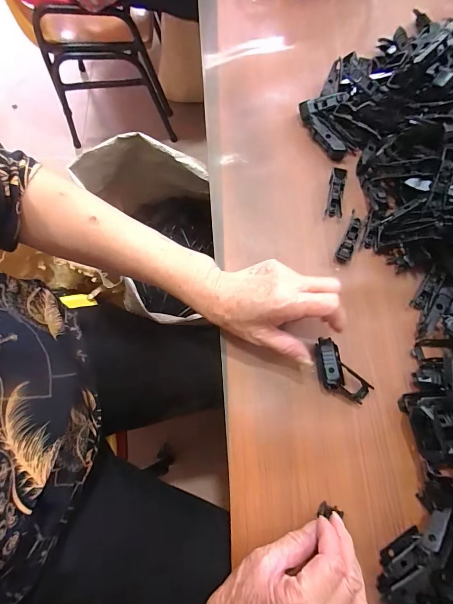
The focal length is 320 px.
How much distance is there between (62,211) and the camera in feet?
0.941

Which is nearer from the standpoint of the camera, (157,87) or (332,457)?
(332,457)

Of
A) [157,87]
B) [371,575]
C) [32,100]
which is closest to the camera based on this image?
[371,575]

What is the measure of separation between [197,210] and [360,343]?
454 millimetres

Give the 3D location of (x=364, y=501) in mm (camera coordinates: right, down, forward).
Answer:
(130, 188, 301)

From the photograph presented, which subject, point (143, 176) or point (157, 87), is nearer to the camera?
point (143, 176)

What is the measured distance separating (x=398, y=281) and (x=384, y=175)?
12.8 cm

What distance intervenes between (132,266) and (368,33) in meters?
0.502

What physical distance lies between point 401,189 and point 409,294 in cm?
12.7

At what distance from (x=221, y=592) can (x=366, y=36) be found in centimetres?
69.2

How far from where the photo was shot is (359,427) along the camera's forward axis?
32.0 cm

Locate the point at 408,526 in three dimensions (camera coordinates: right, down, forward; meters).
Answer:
(0.168, 0.207, 0.294)

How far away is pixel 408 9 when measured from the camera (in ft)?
1.583

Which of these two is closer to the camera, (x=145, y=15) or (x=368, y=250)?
(x=368, y=250)

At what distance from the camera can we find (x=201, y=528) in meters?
0.419

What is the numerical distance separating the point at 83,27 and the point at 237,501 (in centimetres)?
112.7

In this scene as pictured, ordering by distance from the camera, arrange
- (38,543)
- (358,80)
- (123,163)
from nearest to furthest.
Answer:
(38,543) → (358,80) → (123,163)

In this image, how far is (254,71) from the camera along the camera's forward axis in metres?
0.464

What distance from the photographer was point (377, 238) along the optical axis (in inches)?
14.60

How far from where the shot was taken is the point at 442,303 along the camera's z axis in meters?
0.338

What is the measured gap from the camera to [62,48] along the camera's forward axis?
86.4cm

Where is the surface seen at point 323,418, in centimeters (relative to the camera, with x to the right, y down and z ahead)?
(9.9, 11.8, 32.3)

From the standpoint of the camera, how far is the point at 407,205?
0.363m
